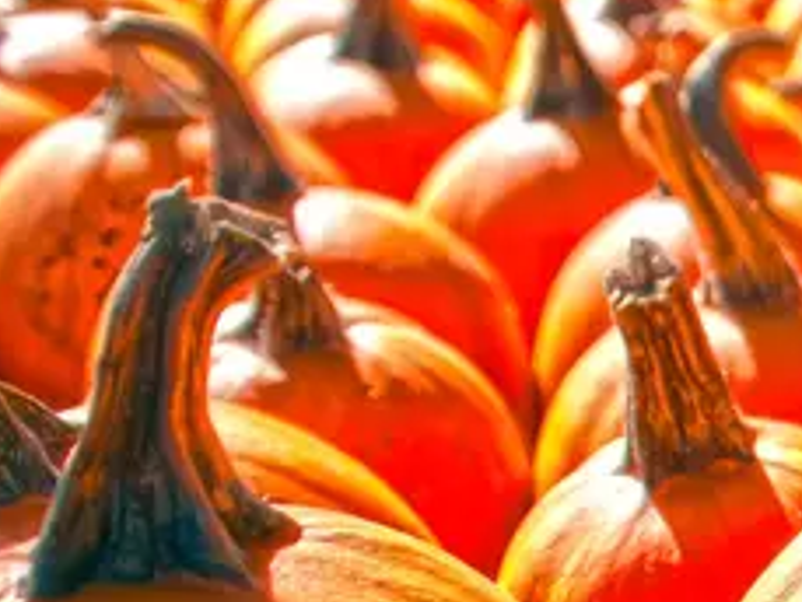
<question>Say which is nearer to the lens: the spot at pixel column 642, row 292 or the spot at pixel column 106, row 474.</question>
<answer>The spot at pixel column 106, row 474.</answer>
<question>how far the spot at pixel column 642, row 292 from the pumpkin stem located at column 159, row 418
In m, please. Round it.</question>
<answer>0.4m.</answer>
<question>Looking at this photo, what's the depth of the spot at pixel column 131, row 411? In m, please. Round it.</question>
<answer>1.4m.</answer>
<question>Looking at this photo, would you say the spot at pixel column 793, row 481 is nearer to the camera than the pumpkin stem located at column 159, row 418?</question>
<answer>No.</answer>
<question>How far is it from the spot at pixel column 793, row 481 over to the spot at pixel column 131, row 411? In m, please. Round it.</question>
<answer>0.5m.</answer>
